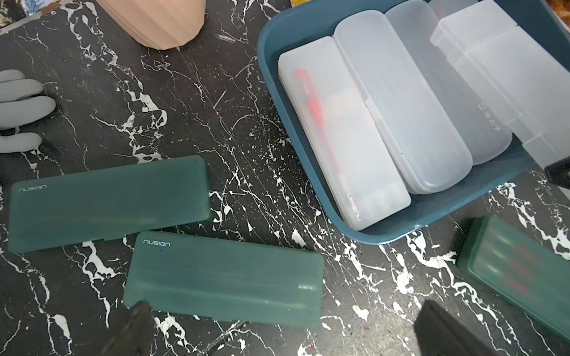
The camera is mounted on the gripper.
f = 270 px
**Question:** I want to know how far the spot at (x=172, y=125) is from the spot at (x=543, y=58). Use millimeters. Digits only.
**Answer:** 395

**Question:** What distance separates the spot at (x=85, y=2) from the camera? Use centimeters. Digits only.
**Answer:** 35.6

